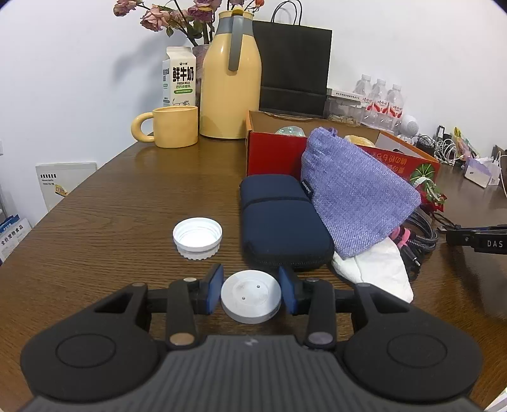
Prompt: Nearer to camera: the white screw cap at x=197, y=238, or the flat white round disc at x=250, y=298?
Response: the flat white round disc

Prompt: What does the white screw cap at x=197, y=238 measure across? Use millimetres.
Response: roughly 39 millimetres

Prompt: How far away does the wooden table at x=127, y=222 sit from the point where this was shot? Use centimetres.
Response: roughly 22.2 centimetres

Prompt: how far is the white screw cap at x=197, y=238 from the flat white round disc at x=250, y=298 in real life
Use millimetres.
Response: roughly 71 millimetres

